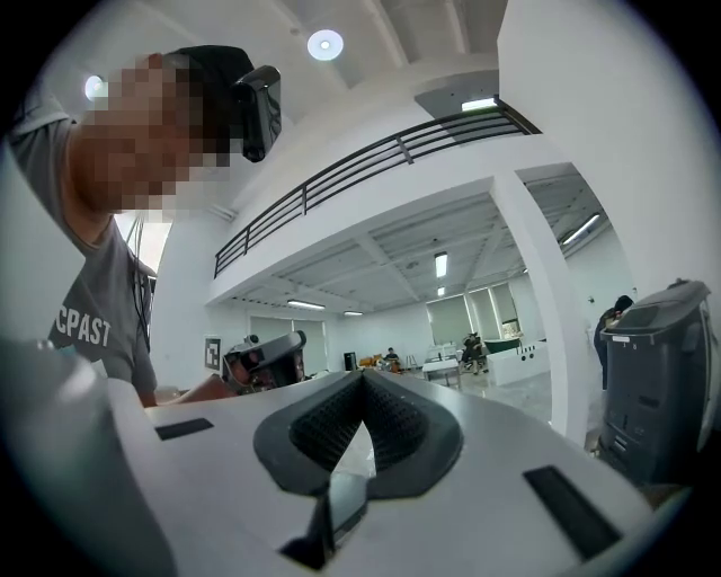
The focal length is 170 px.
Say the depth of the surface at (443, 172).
Approx. 1.27 m
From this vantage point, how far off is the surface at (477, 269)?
Approx. 3.70 m
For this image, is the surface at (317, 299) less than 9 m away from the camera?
Yes
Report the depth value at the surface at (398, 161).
Approx. 1.71 m
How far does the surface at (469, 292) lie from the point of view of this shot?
Approx. 5.47 m
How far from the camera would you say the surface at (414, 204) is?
Approx. 1.40 m
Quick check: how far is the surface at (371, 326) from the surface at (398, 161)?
Approx. 5.52 m
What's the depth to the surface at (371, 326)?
Approx. 6.37 m
